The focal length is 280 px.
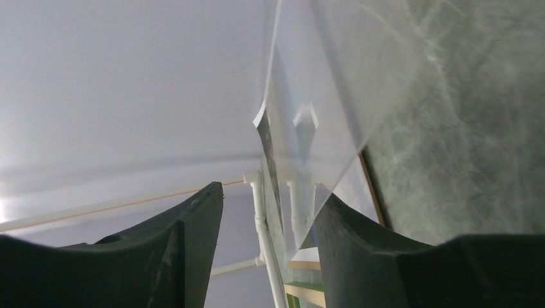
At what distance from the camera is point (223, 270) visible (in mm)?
958

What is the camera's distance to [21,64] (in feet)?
1.187

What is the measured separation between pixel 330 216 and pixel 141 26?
1.197ft

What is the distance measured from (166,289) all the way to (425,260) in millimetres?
66

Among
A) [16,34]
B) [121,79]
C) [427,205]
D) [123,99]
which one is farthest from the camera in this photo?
[123,99]

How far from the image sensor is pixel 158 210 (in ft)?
3.330

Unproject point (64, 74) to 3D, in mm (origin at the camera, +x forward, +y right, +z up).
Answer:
(393, -303, 111)

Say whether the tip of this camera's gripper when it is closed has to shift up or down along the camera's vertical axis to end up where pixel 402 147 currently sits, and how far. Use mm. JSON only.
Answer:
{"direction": "up", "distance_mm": 21}

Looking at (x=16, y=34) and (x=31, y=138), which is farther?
(x=31, y=138)

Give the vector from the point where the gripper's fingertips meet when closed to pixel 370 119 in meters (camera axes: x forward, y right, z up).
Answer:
(0.024, 0.064, 0.040)

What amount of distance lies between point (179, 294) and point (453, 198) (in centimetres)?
11.3

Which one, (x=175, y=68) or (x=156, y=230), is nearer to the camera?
(x=156, y=230)

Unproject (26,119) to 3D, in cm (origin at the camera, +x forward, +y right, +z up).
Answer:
(45.7, -41.6, 5.5)

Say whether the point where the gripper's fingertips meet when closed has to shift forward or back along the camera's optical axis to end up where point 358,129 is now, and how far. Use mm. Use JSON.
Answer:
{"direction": "forward", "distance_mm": 41}

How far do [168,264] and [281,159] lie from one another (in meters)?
0.394

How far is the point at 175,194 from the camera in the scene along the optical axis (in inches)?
28.96

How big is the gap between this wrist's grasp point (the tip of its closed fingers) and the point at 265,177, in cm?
58.3

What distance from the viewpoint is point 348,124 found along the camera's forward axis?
0.670 feet

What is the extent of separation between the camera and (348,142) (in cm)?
20.6

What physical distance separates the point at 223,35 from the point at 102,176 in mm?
526

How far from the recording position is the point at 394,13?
5.44 inches

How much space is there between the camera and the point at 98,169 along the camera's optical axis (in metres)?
0.662

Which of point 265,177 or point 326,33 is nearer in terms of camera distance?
point 326,33

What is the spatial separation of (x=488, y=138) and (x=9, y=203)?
100.0cm

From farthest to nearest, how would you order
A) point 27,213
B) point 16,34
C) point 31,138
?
point 27,213 > point 31,138 > point 16,34

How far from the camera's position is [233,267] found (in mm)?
964

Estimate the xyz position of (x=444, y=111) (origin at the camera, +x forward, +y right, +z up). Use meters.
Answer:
(0.116, 0.070, 0.017)
